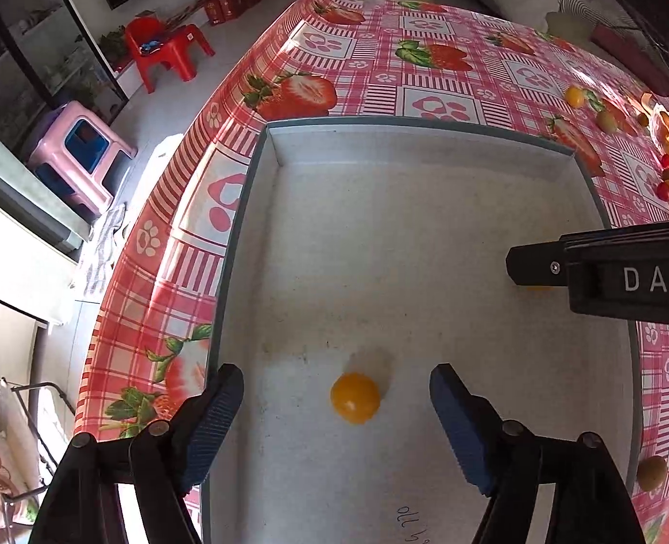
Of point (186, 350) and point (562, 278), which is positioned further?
point (186, 350)

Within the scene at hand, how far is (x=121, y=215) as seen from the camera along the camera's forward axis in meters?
0.959

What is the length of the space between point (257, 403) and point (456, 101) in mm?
273

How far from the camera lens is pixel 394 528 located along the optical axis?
10.0 cm

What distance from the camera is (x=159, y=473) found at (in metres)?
0.050

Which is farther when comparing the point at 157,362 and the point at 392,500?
the point at 157,362

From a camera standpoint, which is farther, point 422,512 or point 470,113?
point 470,113

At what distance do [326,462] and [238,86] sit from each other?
0.247 m

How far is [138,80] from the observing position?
1336mm

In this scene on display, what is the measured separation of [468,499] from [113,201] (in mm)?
1425

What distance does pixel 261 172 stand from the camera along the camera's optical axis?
157mm

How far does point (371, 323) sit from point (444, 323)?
37 mm

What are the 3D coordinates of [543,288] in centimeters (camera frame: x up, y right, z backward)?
(-0.8, 11.9, -14.0)

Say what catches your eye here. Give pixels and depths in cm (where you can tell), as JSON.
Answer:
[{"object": "yellow cherry tomato", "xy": [354, 398], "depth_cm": 11.3}, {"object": "pink stool", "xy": [79, 151]}, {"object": "white tray", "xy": [410, 125], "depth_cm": 15.9}, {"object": "red chair", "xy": [167, 52]}]

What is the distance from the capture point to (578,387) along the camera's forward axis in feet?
0.377

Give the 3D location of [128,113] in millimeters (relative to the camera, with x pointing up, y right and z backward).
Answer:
(1001, -1272, -1329)

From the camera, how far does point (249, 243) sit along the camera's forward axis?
5.76 inches

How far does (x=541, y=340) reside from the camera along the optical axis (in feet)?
0.423
